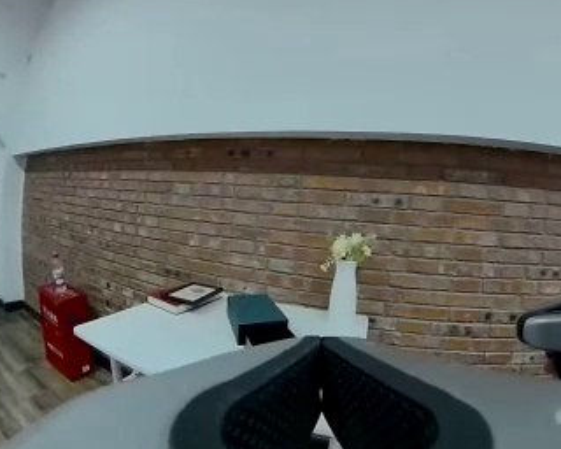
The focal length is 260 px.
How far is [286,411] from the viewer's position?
0.253 ft

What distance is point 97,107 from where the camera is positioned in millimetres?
1313

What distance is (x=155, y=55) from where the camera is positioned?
45.52 inches

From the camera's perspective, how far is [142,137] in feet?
3.89

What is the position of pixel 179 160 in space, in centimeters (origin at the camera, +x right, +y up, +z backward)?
(-50.4, 31.3, -127.1)

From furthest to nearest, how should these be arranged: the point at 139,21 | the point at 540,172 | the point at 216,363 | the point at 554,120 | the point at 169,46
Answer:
the point at 139,21 > the point at 169,46 > the point at 540,172 > the point at 554,120 > the point at 216,363

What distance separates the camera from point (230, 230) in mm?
1173

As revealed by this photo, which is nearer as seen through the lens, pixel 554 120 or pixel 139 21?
pixel 554 120

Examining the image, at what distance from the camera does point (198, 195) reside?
4.039 ft

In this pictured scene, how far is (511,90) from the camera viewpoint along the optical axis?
0.64 m

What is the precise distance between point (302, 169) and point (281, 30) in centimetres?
58.3

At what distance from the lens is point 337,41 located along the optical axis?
2.787ft

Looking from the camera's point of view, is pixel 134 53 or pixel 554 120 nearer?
pixel 554 120

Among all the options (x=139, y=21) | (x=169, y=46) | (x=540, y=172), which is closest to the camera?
(x=540, y=172)

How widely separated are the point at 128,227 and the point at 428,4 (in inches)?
69.75

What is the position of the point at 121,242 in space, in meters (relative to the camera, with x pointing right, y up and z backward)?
(-0.908, -0.111, -1.430)

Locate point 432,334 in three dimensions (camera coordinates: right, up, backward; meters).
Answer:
(0.573, -0.434, -0.884)

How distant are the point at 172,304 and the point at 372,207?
2.673ft

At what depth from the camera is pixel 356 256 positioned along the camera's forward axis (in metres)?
0.85

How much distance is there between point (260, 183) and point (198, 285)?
507mm

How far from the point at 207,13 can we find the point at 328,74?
0.73 m

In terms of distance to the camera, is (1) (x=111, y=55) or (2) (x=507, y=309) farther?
(1) (x=111, y=55)

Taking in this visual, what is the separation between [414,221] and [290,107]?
2.068 feet
